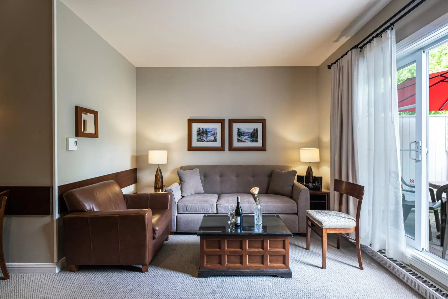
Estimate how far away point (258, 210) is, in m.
2.426
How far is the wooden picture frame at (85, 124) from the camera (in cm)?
263.9
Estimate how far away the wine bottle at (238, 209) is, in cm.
240.0
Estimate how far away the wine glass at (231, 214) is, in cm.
275.6
